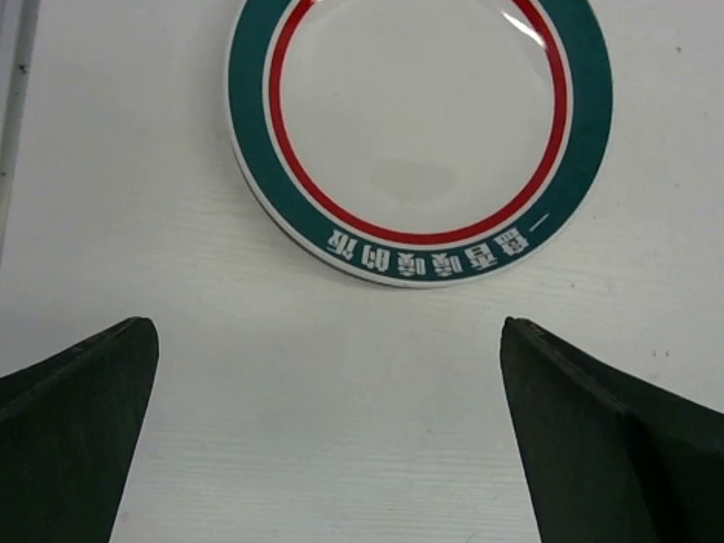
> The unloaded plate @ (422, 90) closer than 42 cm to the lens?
Yes
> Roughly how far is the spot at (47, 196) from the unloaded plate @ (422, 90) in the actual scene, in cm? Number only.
21
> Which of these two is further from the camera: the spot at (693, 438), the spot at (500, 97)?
spot at (500, 97)
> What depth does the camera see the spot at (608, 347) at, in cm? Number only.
35
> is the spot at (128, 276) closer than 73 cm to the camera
Yes
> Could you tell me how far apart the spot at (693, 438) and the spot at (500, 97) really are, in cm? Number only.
29
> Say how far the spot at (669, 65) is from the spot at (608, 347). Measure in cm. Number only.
17
